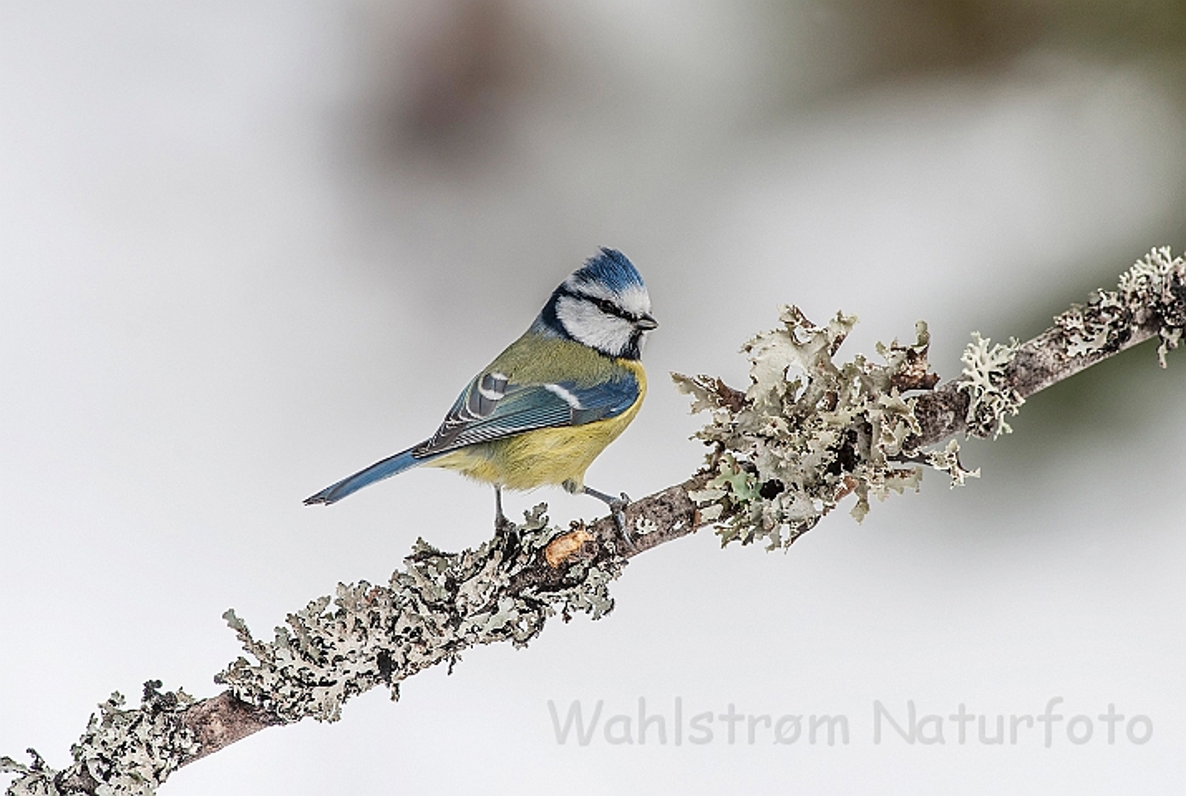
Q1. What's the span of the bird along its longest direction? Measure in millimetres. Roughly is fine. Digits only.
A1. 110

